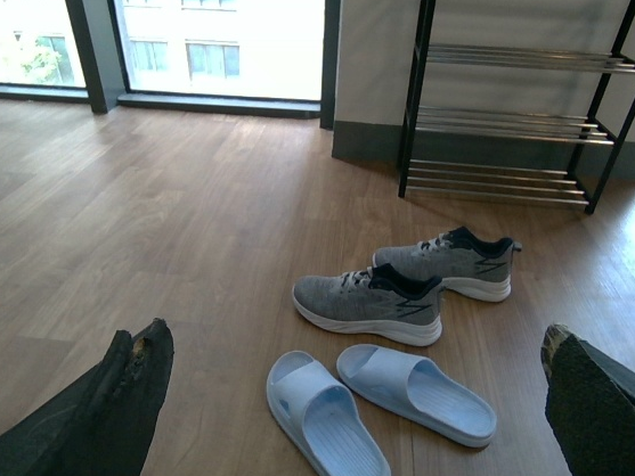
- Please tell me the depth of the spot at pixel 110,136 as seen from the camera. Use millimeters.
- 1574mm or so.
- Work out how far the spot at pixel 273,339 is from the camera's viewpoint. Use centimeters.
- It's 75.7cm away.
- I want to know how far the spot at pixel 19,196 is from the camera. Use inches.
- Depth: 46.1in.
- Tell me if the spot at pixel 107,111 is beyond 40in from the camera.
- yes
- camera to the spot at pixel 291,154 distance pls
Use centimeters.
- It's 143.7cm away.
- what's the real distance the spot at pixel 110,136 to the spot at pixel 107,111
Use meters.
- Close to 0.265m.
